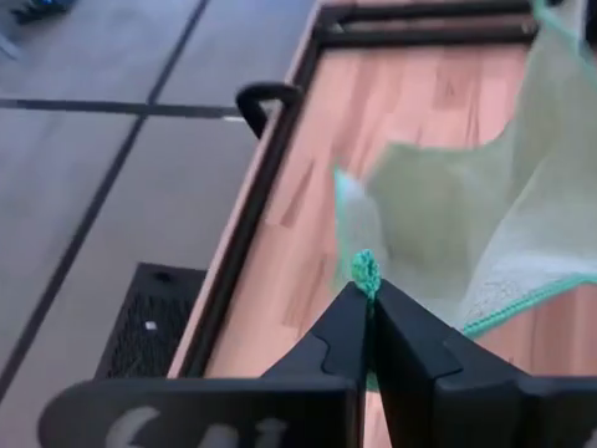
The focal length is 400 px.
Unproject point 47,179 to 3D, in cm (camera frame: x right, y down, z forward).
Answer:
(-126.4, -22.3, 212.7)

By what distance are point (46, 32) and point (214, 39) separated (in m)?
1.449

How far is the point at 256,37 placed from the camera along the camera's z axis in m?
2.077

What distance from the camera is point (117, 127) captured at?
83.78 inches

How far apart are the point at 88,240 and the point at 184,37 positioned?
48.61 inches

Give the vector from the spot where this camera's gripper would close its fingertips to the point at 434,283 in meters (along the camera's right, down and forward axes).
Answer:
(0.122, 0.040, 0.295)

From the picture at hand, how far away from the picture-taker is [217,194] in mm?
1692

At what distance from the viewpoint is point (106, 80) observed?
92.95 inches

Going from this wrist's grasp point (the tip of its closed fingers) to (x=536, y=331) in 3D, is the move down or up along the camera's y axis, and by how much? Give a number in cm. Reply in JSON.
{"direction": "down", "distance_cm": 8.0}

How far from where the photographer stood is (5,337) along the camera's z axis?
1.746m

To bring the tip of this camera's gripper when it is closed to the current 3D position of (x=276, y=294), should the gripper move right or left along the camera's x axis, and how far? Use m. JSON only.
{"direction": "left", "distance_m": 0.043}

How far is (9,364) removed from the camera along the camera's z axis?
167.8 cm

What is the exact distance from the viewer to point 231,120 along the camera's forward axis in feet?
6.094

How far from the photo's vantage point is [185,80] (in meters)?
2.113

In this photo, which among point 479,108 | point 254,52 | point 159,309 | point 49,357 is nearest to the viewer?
point 479,108

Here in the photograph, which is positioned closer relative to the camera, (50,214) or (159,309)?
(159,309)

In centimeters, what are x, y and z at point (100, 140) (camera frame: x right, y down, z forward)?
(-100.8, -42.9, 213.2)

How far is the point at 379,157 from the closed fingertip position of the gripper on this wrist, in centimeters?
40.7

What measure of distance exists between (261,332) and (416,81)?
381 millimetres

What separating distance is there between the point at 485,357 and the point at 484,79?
20.75 inches

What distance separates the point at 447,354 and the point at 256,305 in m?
0.420

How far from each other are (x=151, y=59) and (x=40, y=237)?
43.59 inches

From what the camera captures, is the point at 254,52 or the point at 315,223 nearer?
the point at 315,223

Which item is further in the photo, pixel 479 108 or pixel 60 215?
pixel 60 215

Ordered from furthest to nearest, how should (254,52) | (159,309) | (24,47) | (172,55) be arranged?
(24,47) → (172,55) → (254,52) → (159,309)

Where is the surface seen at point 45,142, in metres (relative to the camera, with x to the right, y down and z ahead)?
(-1.368, -0.442, 2.281)

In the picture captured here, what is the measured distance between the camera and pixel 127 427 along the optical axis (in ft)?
0.123
